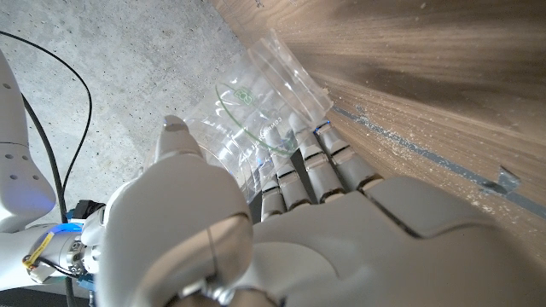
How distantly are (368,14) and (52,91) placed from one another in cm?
97.6

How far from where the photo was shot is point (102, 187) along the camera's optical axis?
33.35 inches

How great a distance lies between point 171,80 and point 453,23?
833 millimetres

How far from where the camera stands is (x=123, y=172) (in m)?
0.845

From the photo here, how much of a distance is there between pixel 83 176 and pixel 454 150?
114.9 cm

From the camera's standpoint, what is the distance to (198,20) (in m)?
0.696

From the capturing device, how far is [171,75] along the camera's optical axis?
741 mm

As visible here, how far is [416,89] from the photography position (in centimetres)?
16.5

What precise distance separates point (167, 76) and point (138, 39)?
13.1cm

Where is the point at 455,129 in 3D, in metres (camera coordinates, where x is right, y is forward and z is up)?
(0.157, 0.160, 0.023)

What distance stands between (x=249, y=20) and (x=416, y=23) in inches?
15.95

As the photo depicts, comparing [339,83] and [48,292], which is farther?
[48,292]

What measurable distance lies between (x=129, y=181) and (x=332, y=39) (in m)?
0.990

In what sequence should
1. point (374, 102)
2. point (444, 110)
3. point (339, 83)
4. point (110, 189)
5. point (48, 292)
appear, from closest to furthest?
1. point (444, 110)
2. point (374, 102)
3. point (339, 83)
4. point (110, 189)
5. point (48, 292)

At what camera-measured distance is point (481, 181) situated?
17.8cm

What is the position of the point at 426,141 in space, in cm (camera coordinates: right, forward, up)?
(17.1, 20.6, 1.8)

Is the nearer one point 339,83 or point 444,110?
point 444,110

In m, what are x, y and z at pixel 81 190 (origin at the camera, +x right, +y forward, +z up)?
(-0.816, 0.827, -0.128)

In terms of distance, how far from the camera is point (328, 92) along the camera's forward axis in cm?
34.4

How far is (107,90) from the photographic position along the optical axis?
27.55 inches

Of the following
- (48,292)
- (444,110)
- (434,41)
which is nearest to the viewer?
(434,41)

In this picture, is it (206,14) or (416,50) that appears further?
(206,14)

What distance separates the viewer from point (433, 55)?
0.425ft
